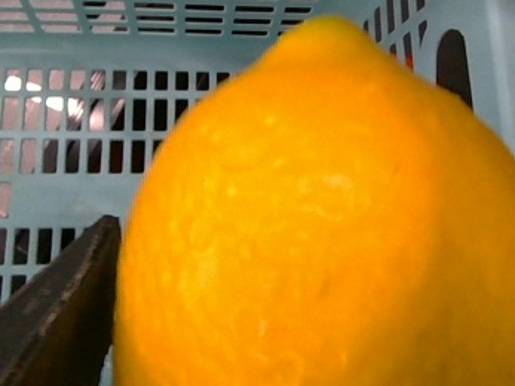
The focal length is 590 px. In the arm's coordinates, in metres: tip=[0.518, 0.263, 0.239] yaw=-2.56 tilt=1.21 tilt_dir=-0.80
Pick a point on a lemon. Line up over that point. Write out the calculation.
Lemon: at (340, 251)
Where the gripper would land: (304, 240)
Gap right in the picture: about 0.015 m
Gap up in the picture: about -0.016 m
Picture right, in the arm's axes = (cos(yaw), sin(yaw)) = (cos(-2.56), sin(-2.56)) = (-0.836, -0.549)
Picture up, in the arm's axes = (-sin(yaw), cos(yaw)) = (0.549, -0.836)
Move = gap right * picture right + gap up * picture up = 0.015 * (-0.836, -0.549) + (-0.016) * (0.549, -0.836) = (-0.021, 0.005) m
Goal = tip + move = (0.518, 0.263) + (-0.021, 0.005) = (0.497, 0.268) m
Distance to move = sqrt((-0.021)^2 + 0.005^2) = 0.022 m
Lined up before the move (within 0.02 m)? 0.022 >= 0.02, so no
